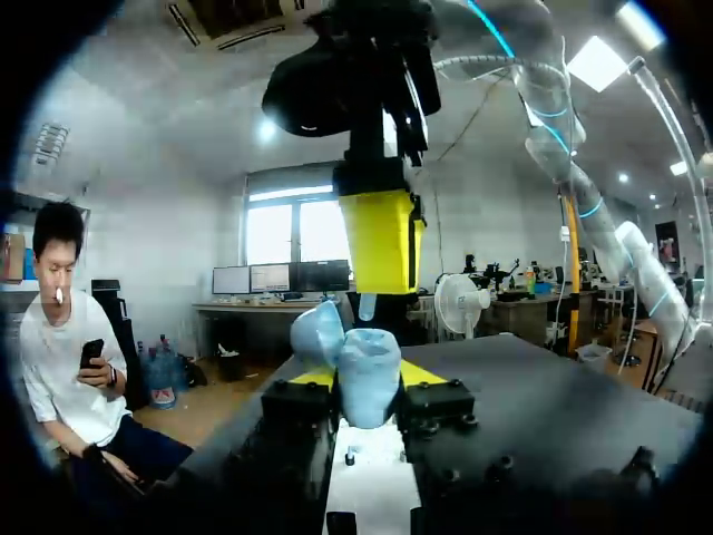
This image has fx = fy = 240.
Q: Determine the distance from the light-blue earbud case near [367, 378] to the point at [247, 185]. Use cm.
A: 370.1 cm
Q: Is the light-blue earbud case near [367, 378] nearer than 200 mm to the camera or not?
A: yes
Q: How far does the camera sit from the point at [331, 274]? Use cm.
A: 259.9 cm
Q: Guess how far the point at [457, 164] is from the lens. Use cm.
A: 284.2 cm
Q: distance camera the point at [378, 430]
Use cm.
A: 25.9 cm
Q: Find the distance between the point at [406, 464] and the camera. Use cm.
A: 18.8 cm
